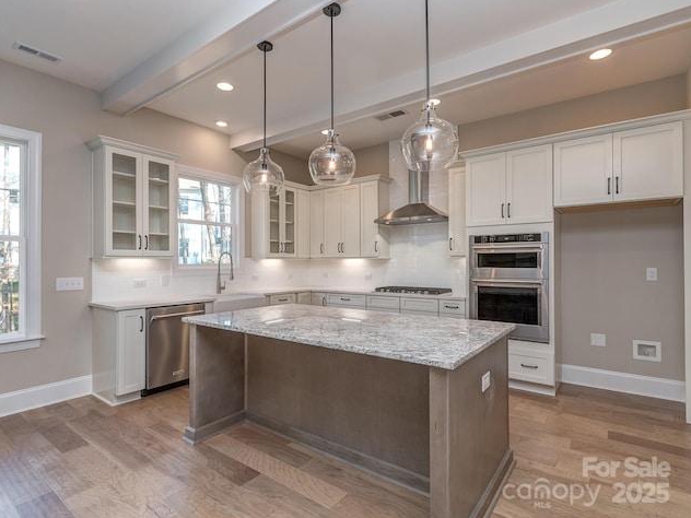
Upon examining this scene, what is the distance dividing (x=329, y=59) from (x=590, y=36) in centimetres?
196

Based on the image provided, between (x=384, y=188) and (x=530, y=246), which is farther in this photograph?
(x=384, y=188)

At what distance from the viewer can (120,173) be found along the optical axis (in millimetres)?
3795

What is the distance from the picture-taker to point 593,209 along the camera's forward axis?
147 inches

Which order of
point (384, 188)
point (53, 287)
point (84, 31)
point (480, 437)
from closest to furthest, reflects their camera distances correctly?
point (480, 437), point (84, 31), point (53, 287), point (384, 188)

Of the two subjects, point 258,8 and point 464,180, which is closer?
point 258,8

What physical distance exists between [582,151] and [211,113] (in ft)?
12.8

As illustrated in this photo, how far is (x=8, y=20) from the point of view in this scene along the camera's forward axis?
272cm

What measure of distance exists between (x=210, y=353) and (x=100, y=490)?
972mm

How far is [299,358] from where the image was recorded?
267 centimetres

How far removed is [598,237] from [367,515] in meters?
3.47

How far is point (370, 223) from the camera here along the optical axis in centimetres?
530

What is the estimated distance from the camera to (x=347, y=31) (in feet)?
9.40

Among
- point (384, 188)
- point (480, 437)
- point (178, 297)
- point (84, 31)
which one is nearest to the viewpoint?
point (480, 437)

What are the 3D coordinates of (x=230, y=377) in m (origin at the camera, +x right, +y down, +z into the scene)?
(-0.89, 0.92, 2.93)

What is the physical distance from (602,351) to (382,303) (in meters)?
2.37

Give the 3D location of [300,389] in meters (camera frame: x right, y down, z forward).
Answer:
(-0.32, 0.92, 2.66)

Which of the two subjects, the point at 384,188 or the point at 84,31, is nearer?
the point at 84,31

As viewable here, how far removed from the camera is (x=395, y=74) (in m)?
3.48

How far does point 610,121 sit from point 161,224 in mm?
4782

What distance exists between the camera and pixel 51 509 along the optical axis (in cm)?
199

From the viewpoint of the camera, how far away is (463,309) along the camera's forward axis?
4.18m

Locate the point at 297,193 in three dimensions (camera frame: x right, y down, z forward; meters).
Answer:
(-0.73, -1.00, 5.80)
